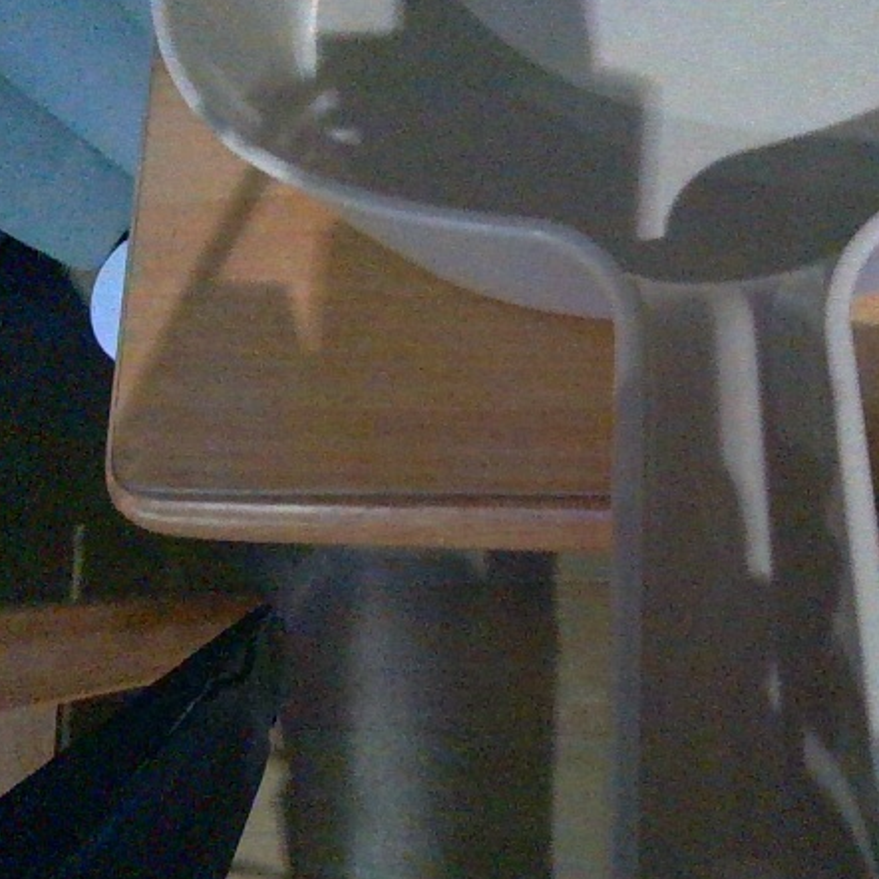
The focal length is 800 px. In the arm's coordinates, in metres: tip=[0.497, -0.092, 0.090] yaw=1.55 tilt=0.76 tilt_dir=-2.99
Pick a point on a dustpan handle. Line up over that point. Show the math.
Dustpan handle: at (750, 645)
Spot straight below the gripper: (599, 641)
Offset right in the image ~ 0.018 m
Offset up in the image ~ 0.000 m
Image right, in the arm's axes = (cos(yaw), sin(yaw)) = (cos(1.55), sin(1.55)) = (0.021, 1.000)
Image up, in the arm's axes = (-sin(yaw), cos(yaw)) = (-1.000, 0.021)
Move = offset right * image right + offset up * image up = 0.018 * (0.021, 1.000) + 0.000 * (-1.000, 0.021) = (0.000, 0.018) m
Goal = tip + move = (0.497, -0.092) + (0.000, 0.018) = (0.497, -0.074) m
Distance to move = sqrt(0.000**2 + 0.018**2) = 0.018 m
Lined up already (within 0.02 m)? 0.018 < 0.02, so yes
